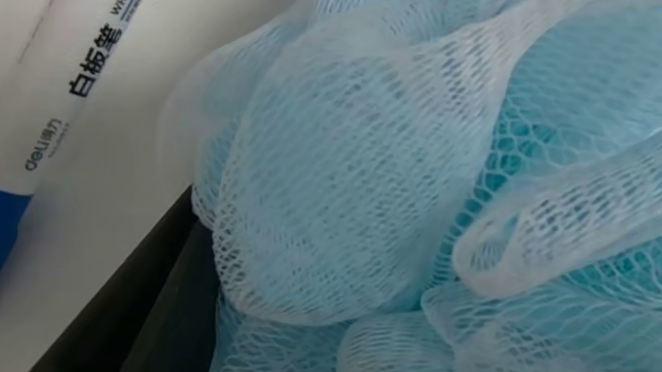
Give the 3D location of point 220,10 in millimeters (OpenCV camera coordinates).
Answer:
(-30, -50, 188)

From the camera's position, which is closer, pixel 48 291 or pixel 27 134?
pixel 27 134

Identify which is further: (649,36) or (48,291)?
(48,291)

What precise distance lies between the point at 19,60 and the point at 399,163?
157 mm

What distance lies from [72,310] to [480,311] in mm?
166

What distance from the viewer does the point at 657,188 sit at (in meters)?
0.07

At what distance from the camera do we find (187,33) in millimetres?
189

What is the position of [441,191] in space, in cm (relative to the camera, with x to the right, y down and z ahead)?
(1.3, 0.1, 7.2)

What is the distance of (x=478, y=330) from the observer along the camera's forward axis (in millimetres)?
71

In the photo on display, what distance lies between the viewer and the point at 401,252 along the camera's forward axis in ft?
0.25

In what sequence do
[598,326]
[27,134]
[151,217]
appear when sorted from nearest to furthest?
1. [598,326]
2. [27,134]
3. [151,217]

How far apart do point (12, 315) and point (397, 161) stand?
0.18 m

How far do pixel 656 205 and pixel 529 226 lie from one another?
0.049 ft

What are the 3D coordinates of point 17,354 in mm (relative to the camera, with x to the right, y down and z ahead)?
(-96, 53, 211)

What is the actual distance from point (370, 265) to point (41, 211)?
0.16m

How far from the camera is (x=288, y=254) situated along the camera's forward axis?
78mm

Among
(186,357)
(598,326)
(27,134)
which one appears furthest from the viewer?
(27,134)

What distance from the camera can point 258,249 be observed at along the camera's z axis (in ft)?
0.26

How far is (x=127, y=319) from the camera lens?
0.09 metres

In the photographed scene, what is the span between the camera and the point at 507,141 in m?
0.07

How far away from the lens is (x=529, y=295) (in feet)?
0.23

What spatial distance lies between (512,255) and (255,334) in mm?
39

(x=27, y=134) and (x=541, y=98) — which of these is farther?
(x=27, y=134)
